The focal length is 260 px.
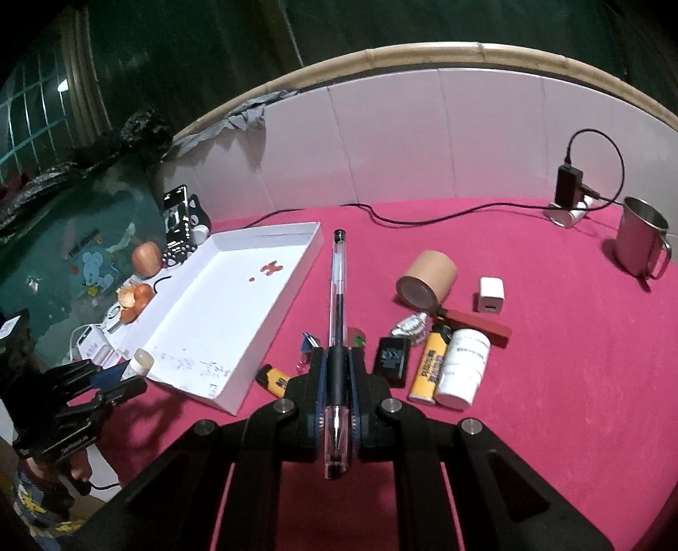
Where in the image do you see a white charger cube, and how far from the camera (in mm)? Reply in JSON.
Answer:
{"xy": [492, 296], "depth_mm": 226}

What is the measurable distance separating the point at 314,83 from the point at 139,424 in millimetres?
628

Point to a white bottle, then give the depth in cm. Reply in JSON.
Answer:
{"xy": [462, 369], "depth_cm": 17.4}

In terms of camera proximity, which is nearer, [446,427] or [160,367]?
[446,427]

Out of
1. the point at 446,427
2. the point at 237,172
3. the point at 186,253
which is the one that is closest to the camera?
the point at 446,427

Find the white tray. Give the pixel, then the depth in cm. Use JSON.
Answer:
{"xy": [312, 254], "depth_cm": 37.8}

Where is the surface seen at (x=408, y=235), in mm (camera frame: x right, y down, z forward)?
(111, -79, 387)

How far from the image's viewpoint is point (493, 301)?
0.230m

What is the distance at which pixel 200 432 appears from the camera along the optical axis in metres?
0.062

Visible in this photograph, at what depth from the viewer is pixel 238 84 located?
1.554ft

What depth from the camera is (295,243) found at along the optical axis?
44.3 cm

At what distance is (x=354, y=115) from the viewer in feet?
1.291

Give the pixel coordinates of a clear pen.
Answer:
[338, 293]

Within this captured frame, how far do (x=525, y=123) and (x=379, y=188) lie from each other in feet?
1.053

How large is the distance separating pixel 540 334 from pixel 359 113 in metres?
0.435

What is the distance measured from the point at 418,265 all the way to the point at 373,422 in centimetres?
20.3

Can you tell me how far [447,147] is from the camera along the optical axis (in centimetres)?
38.6

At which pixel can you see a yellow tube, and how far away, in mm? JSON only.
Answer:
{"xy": [430, 367], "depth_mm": 206}

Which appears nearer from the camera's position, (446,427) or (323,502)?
(446,427)

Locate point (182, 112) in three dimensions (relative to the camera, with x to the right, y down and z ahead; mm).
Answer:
(-437, -492, 520)

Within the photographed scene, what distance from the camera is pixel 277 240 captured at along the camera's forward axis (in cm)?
45.0

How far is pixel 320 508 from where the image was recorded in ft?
0.478

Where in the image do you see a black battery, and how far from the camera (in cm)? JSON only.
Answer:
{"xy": [392, 360], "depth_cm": 21.4}
